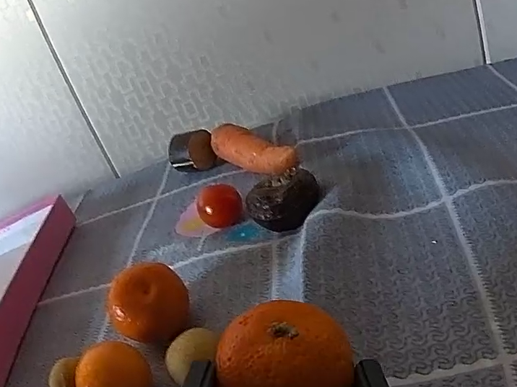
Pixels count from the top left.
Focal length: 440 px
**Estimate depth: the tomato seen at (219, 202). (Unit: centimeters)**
Depth: 27.1cm.

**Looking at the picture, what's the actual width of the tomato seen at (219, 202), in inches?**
Probably around 1.1in.

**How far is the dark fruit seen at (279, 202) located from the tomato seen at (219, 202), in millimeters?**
That's roughly 45mm.

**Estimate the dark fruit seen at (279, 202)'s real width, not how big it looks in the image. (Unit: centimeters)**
Maybe 4.4cm.

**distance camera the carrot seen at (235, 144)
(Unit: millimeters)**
Maybe 327mm.

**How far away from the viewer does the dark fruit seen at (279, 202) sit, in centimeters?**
Somewhere near 24.6cm.

